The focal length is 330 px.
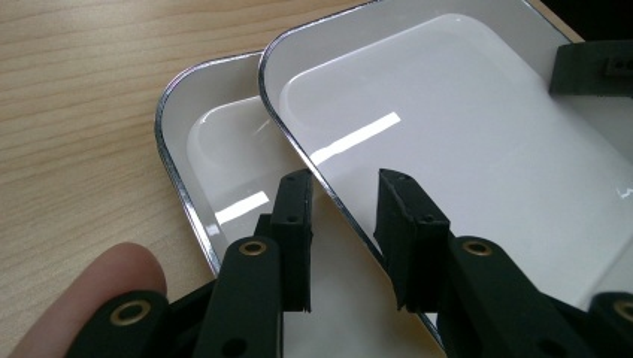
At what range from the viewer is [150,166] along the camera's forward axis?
0.121 m

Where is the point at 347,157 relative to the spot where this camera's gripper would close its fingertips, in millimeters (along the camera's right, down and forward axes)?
(2, -16, 15)

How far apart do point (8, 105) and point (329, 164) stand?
0.387 feet

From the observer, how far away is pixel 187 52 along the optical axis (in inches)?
5.96

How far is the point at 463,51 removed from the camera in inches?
6.84

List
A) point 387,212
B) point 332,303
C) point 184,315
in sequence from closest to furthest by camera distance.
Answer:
point 184,315, point 387,212, point 332,303

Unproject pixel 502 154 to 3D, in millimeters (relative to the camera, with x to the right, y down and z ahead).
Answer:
(90, -12, 157)

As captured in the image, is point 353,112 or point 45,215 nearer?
point 45,215

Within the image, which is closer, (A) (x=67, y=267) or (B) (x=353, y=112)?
(A) (x=67, y=267)

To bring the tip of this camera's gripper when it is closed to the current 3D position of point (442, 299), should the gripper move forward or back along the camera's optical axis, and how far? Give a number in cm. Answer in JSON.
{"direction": "back", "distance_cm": 4.3}

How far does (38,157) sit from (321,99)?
105 millimetres

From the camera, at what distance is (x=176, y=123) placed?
10.2 cm

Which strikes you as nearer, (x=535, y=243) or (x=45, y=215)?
(x=45, y=215)

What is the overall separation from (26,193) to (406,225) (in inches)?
4.71

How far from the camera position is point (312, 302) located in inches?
4.16

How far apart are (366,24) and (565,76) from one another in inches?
4.07

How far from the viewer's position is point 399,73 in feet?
0.526

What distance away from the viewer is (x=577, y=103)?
0.171 m

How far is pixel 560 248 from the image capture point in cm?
14.0

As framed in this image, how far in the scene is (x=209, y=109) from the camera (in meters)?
0.115

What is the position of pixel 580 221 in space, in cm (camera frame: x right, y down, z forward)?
(12.3, 2.0, 15.0)

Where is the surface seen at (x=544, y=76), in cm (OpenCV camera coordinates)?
(12.3, -5.6, 17.4)

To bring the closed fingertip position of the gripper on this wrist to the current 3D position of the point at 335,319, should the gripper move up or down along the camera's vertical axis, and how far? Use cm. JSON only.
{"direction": "down", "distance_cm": 4.1}

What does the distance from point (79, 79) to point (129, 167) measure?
0.149 ft

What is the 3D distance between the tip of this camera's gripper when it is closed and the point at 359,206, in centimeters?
0.8

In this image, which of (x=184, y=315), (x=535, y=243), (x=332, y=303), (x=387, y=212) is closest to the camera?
(x=184, y=315)
